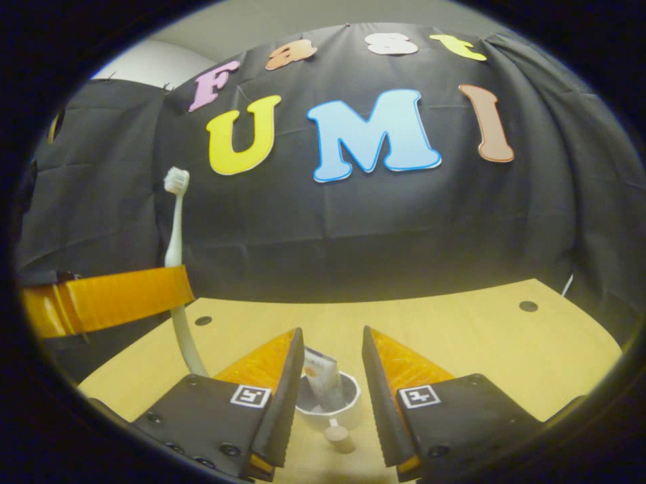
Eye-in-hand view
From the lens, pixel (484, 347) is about 9.7 inches away.
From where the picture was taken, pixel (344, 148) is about 21.0 inches away.
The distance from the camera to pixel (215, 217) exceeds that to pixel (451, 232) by 8.1 inches.
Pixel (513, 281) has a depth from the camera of 17.7 inches.
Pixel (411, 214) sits 20.1 inches from the camera.
